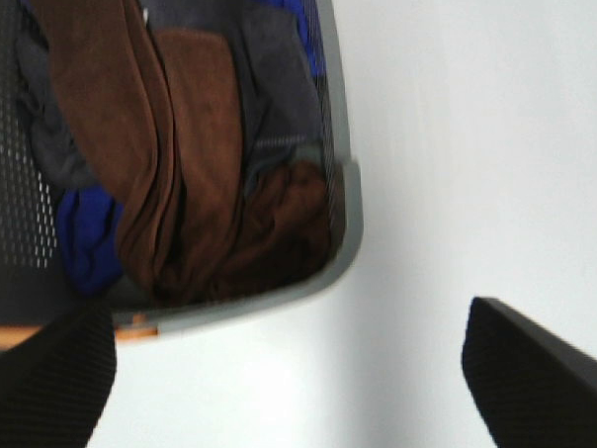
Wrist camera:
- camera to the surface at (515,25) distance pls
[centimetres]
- I'd say 49 cm.
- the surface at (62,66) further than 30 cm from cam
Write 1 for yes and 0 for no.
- 1
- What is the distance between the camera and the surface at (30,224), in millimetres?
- 385 mm from the camera.
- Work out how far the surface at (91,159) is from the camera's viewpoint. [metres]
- That's 0.39 m.
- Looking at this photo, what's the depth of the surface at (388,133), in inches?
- Approximately 19 in.
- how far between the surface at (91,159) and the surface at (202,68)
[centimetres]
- Estimated: 11 cm.
